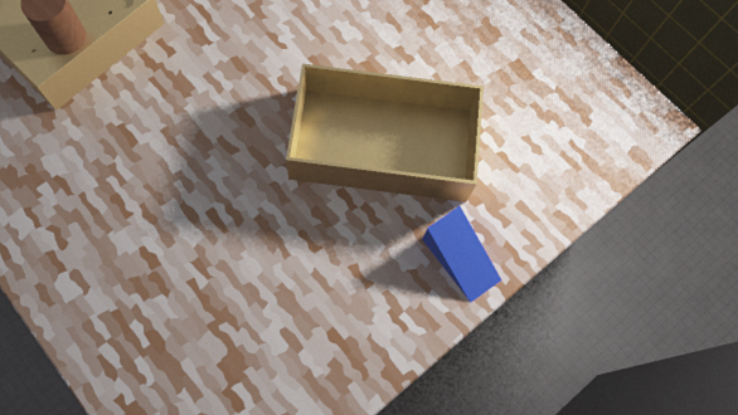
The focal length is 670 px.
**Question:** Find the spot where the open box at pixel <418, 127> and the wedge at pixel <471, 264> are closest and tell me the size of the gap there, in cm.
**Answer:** 2.1 centimetres.

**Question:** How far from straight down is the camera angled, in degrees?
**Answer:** 20 deg.

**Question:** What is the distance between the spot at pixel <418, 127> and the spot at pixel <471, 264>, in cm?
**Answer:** 17.9 centimetres.

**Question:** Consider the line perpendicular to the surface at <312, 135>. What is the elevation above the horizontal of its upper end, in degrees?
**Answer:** 90 deg.

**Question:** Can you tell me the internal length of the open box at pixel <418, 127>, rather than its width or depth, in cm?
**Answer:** 20.0 centimetres.

